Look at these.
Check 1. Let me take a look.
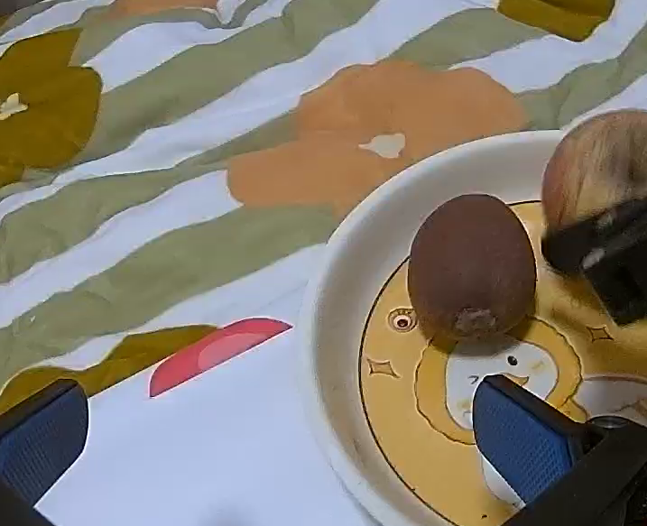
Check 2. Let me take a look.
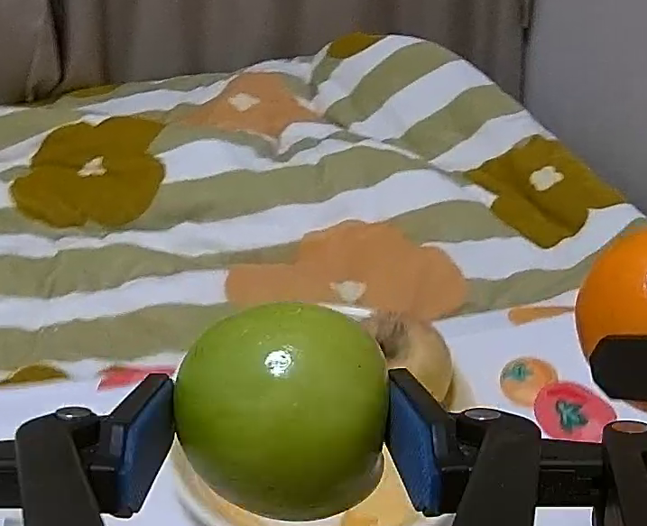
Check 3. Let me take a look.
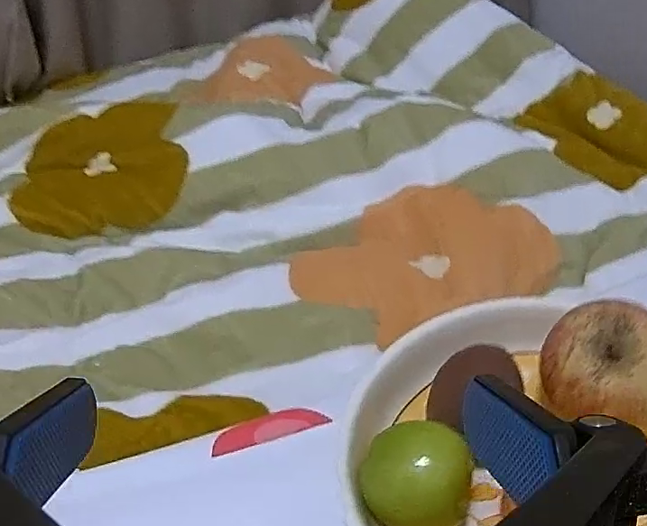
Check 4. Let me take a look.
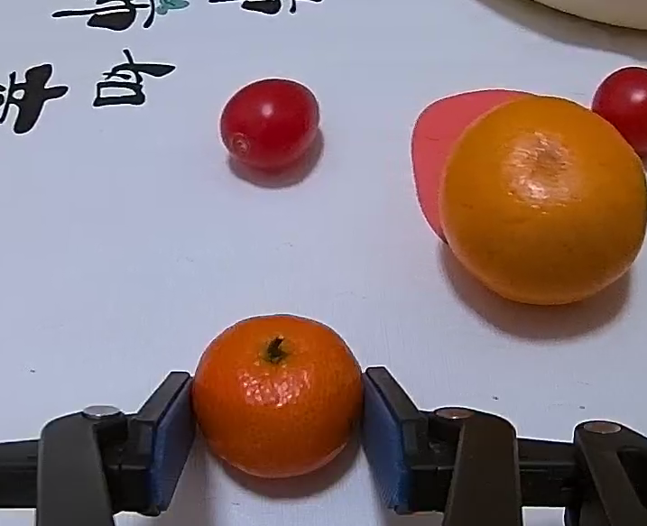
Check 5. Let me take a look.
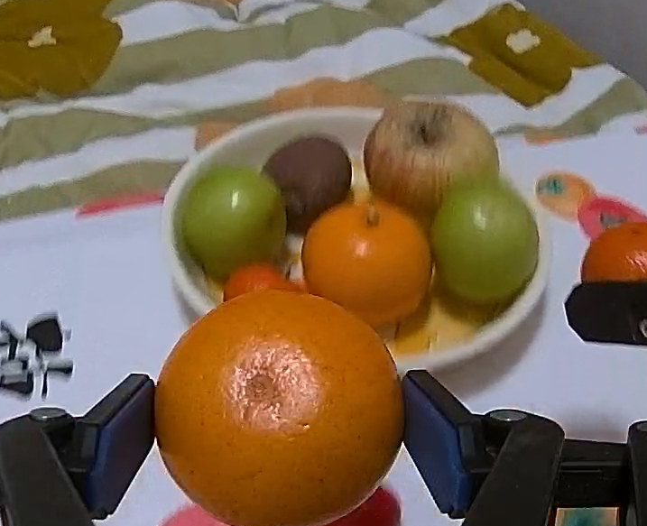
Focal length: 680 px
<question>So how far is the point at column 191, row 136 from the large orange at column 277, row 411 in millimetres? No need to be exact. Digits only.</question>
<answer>643</answer>
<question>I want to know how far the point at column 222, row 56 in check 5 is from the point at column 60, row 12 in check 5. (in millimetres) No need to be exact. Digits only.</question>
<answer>281</answer>
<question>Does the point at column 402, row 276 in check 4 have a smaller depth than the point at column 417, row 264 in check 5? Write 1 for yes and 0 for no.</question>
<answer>1</answer>
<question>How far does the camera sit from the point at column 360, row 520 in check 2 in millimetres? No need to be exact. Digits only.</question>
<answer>366</answer>
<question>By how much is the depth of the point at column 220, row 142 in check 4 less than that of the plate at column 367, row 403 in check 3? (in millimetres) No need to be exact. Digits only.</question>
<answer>98</answer>
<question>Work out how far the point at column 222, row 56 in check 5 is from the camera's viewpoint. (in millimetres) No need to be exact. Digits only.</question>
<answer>822</answer>
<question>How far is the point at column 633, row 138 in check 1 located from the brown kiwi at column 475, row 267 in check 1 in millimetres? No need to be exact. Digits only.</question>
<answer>76</answer>
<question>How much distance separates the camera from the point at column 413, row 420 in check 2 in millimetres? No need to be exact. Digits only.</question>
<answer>125</answer>
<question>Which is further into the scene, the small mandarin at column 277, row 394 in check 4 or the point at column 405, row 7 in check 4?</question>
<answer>point at column 405, row 7 in check 4</answer>
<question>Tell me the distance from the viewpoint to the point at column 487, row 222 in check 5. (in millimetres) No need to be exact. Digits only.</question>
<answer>298</answer>
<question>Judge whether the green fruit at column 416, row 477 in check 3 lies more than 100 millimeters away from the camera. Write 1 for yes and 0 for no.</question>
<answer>1</answer>
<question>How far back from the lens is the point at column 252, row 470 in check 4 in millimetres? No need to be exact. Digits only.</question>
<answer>139</answer>
